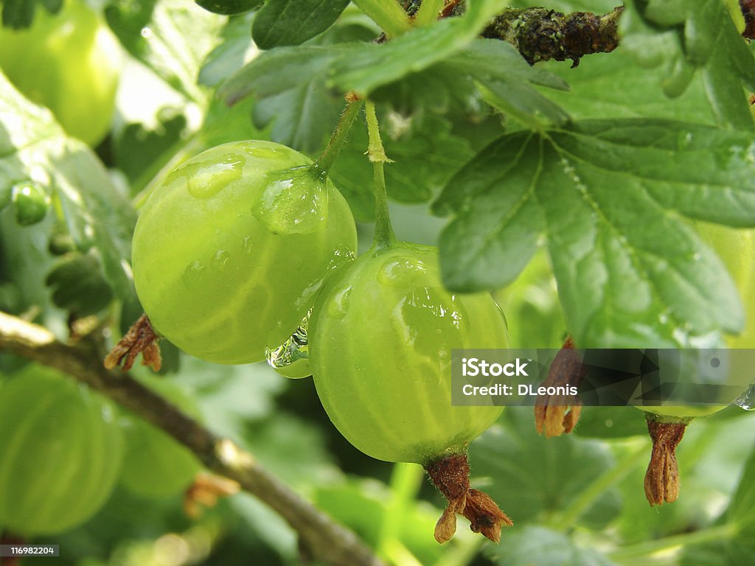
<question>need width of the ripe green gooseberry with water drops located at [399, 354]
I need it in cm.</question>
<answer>about 1.9 cm</answer>
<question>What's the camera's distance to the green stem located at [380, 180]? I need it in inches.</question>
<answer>about 4.4 in</answer>
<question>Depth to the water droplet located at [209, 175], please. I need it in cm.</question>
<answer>about 10.7 cm</answer>
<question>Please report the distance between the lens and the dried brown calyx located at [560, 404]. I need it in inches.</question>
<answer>about 4.0 in</answer>
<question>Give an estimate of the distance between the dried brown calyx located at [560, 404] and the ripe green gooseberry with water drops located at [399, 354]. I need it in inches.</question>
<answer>about 0.6 in</answer>
